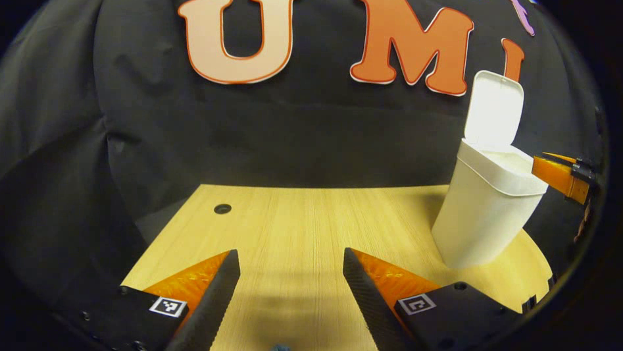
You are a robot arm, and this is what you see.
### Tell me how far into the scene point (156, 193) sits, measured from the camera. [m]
0.584

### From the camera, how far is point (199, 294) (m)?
0.083

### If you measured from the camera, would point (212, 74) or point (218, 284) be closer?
point (218, 284)

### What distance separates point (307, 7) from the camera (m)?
0.325

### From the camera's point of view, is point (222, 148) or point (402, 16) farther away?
point (222, 148)

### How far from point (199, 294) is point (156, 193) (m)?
0.690

